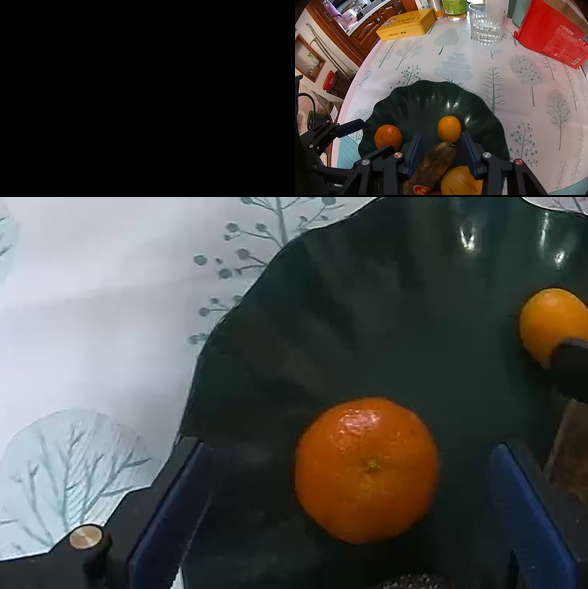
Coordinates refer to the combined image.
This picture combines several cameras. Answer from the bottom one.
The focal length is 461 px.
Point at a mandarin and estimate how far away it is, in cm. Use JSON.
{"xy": [365, 469], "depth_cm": 12.8}
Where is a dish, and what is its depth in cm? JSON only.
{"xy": [423, 270], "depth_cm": 18.3}
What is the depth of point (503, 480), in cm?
10.6
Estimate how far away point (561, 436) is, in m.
0.143
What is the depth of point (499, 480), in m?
0.108
